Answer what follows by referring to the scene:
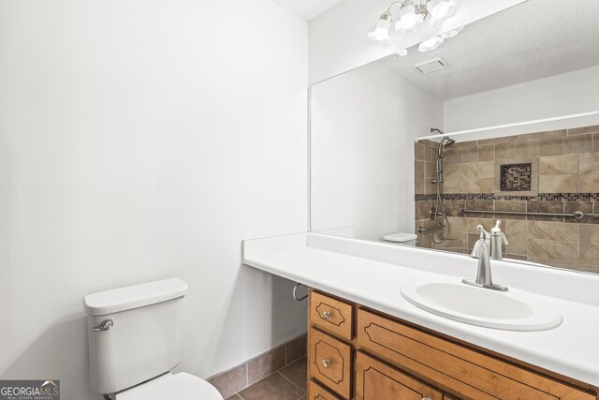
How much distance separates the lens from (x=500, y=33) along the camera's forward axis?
1.32m

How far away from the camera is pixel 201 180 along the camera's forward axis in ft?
5.25

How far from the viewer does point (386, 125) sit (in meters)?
1.75

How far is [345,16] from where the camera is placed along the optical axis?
1.91 meters

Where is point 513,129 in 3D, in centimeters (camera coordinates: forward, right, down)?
(128, 95, -31)

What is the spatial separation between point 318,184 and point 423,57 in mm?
1020

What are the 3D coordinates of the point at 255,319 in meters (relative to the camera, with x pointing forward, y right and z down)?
(1.88, -0.28, 0.78)

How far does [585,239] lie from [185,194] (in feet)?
5.86

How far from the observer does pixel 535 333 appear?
2.79 ft

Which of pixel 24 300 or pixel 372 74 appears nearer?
pixel 24 300

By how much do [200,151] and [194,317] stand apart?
0.92 m

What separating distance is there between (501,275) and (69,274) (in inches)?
73.8

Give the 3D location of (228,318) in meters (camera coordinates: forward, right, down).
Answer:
(1.74, -0.43, 0.72)

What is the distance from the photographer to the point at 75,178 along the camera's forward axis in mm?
1229

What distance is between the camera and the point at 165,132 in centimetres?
147

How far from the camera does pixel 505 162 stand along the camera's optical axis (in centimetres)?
130

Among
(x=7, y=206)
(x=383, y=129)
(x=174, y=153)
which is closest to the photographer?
(x=7, y=206)

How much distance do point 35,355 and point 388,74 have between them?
2186mm

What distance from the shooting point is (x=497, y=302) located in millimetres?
1146

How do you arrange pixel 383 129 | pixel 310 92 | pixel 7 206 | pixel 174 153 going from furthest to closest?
pixel 310 92, pixel 383 129, pixel 174 153, pixel 7 206

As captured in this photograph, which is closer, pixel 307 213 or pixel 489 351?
pixel 489 351

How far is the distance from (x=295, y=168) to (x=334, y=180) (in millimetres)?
297

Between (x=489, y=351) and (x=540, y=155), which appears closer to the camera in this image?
(x=489, y=351)
